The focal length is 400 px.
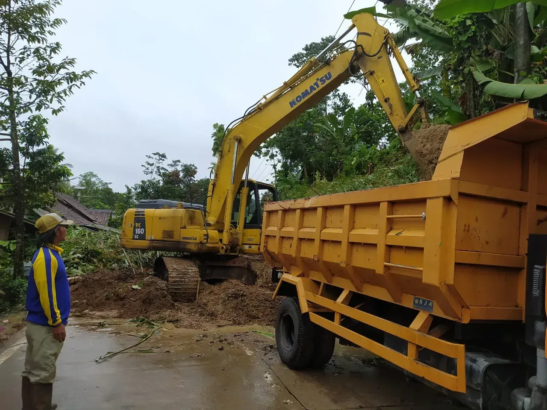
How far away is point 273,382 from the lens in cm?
434

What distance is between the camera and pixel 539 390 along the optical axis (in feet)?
7.02

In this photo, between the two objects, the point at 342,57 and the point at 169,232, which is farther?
the point at 169,232

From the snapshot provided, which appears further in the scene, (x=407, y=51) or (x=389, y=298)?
(x=407, y=51)

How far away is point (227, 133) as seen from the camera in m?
8.88

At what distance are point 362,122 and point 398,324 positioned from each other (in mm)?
10437

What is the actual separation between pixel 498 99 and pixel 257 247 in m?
5.75

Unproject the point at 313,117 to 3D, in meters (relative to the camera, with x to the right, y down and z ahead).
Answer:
(1.66, -3.61, 16.31)

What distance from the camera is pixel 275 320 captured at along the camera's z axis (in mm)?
6934

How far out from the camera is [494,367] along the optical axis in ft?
7.78

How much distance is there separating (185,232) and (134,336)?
306 centimetres

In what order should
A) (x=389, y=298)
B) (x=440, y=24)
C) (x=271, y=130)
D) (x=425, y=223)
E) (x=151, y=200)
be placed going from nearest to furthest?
1. (x=425, y=223)
2. (x=389, y=298)
3. (x=440, y=24)
4. (x=271, y=130)
5. (x=151, y=200)

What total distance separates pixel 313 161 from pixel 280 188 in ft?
6.61

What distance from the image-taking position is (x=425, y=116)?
5168 mm

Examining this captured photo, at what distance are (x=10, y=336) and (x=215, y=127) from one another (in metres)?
20.2

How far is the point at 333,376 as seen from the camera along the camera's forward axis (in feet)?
15.0

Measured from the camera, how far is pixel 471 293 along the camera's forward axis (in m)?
2.53

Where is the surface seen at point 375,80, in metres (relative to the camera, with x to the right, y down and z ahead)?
(1.58, -1.92, 6.12)

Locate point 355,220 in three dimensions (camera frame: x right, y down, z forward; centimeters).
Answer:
(74, 14, 358)

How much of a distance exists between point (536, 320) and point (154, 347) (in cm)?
470

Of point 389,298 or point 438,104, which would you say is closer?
point 389,298

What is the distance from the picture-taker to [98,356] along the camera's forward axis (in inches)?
197

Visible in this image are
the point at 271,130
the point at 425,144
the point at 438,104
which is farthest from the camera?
the point at 438,104
